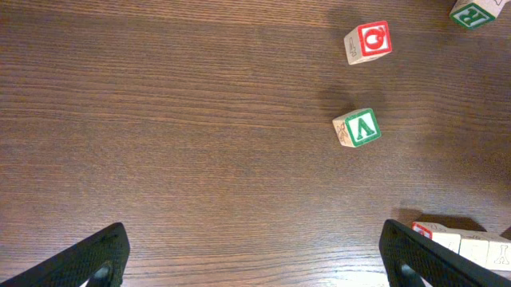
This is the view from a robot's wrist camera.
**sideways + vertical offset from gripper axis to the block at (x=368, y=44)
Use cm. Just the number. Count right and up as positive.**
(10.5, 5.0)

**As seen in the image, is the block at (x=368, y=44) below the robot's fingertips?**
no

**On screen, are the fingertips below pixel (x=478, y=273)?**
no

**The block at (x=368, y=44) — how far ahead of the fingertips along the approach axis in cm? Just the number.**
18.7

